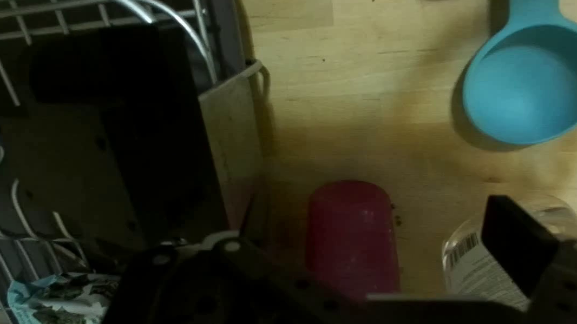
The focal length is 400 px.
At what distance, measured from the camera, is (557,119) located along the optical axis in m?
0.238

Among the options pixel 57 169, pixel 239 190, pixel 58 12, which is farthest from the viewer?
pixel 58 12

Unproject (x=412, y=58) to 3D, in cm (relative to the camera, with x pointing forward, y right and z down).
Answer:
(26.1, 8.2, -6.8)

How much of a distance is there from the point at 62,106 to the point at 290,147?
0.187m

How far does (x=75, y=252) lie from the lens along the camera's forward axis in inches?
13.56

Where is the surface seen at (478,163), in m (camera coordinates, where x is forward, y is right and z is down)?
(0.282, 0.137, 0.001)

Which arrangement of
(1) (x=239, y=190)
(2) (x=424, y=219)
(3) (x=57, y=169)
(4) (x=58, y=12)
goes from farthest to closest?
(2) (x=424, y=219), (4) (x=58, y=12), (1) (x=239, y=190), (3) (x=57, y=169)

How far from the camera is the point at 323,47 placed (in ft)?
0.888

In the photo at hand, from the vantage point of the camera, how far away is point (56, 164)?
0.531ft

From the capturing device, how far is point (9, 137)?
176mm

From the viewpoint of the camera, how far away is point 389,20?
0.254 m

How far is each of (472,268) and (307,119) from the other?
0.500 ft

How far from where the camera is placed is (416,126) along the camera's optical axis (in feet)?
0.920

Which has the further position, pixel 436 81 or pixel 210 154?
pixel 436 81

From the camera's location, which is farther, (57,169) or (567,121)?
(567,121)

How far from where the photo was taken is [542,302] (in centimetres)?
8.4

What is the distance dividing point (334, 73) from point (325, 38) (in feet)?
0.082

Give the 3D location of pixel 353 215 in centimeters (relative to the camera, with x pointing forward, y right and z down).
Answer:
(26.6, 4.4, 3.6)

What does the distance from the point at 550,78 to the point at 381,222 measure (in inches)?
5.40

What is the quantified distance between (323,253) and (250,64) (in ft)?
0.448

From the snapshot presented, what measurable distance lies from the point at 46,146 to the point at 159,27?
0.066 m

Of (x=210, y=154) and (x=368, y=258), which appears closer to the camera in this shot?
(x=210, y=154)

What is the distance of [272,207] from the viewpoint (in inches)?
13.35
